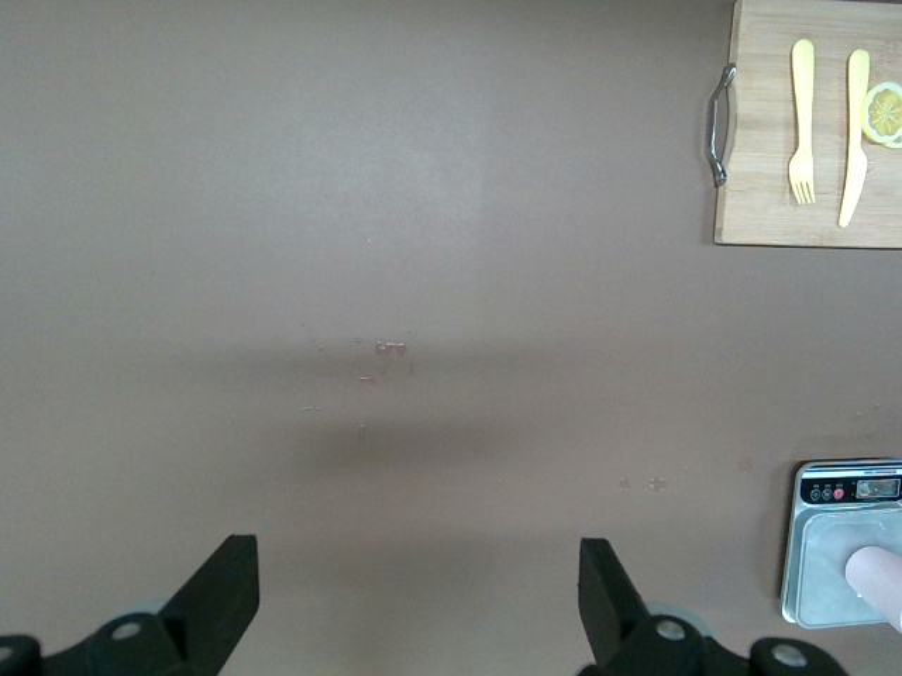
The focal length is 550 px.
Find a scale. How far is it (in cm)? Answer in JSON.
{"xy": [847, 500], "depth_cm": 62.7}
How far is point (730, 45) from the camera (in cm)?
54.7
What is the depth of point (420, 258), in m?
0.550
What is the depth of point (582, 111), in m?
0.543
